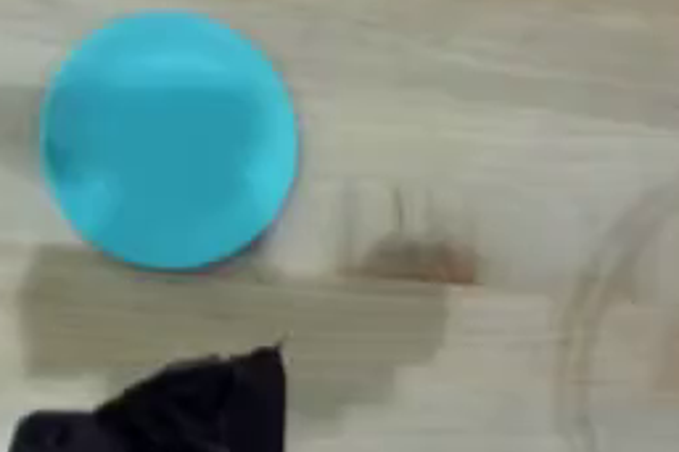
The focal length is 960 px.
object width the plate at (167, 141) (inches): 4.6
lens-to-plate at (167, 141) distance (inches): 17.1
